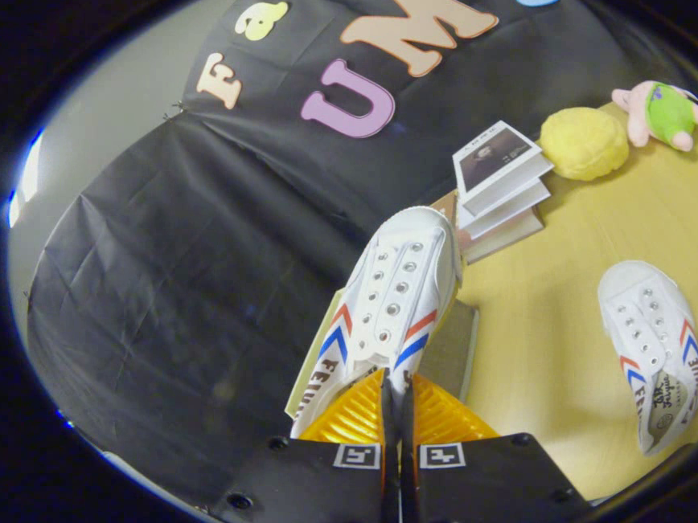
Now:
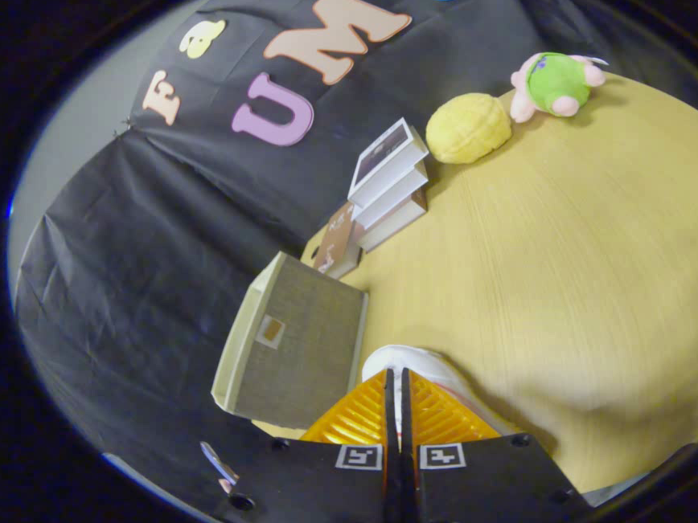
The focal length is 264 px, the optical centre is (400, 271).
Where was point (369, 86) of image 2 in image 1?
[454, 83]
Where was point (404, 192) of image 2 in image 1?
[525, 204]
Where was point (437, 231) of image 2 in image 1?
[562, 252]
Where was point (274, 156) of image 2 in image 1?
[345, 147]
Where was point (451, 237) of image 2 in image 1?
[582, 261]
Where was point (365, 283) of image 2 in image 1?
[473, 298]
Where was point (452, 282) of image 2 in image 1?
[589, 311]
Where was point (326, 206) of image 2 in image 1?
[395, 203]
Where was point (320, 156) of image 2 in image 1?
[399, 152]
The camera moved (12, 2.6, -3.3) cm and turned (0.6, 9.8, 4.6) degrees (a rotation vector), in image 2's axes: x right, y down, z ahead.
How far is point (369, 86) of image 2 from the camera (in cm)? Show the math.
Same point in image 1: (454, 83)
Lens distortion: too large to triangulate
Depth ≈ 65.3 cm
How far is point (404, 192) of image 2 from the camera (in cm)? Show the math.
Same point in image 1: (525, 204)
Lens distortion: too large to triangulate
Depth ≈ 45.9 cm
